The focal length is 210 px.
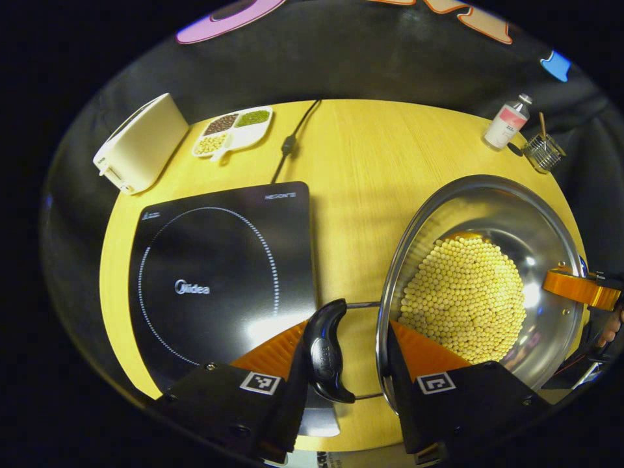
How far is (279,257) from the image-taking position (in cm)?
19.0

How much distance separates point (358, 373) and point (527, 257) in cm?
24.4

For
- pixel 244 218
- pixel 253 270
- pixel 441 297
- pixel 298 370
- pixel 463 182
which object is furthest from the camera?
pixel 244 218

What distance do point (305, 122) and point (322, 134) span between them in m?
0.058

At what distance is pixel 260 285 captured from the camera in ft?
0.596

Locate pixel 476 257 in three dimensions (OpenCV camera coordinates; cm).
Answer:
(16.3, 2.7, 16.0)

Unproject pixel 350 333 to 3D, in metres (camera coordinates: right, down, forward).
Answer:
(0.037, 0.119, 0.193)

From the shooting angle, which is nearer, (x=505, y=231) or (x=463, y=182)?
(x=463, y=182)

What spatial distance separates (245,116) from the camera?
35.8 centimetres

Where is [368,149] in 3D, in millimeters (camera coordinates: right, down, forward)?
(85, -154, 297)

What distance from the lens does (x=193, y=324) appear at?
0.563 ft

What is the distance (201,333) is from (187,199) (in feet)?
0.582

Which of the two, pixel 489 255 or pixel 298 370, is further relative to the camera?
pixel 489 255

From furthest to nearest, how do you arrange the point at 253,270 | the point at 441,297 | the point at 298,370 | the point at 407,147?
the point at 407,147
the point at 253,270
the point at 441,297
the point at 298,370

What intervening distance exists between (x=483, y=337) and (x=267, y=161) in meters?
0.379

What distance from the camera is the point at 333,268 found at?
0.746 feet

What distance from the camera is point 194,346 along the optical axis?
0.163 meters

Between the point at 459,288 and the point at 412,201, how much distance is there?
0.150 metres

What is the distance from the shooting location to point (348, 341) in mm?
190

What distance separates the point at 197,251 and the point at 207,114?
44.0 centimetres

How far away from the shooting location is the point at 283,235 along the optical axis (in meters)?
0.198

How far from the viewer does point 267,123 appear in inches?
13.18
